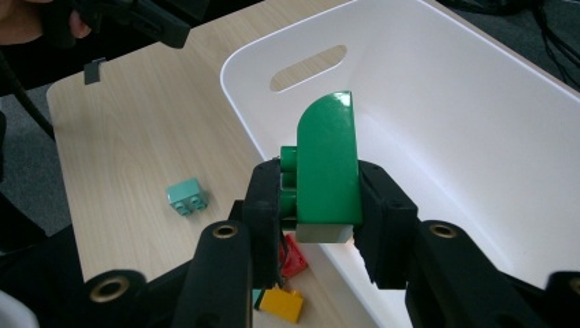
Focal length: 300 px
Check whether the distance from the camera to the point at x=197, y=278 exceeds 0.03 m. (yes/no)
yes

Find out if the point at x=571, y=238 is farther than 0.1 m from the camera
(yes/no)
yes

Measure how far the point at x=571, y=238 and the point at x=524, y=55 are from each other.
1.443 m

